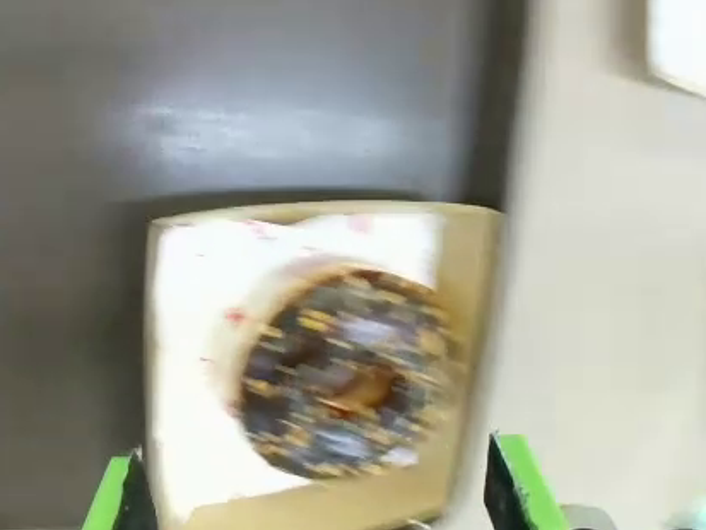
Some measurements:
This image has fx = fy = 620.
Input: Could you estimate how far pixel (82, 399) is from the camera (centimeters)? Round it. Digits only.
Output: 23
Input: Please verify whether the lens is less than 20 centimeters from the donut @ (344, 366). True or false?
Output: False.
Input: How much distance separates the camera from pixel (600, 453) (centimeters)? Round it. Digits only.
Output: 37
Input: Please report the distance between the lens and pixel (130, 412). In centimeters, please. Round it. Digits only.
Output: 24
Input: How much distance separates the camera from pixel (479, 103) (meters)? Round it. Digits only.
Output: 0.26
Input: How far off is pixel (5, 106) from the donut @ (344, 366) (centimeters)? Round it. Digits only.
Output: 16
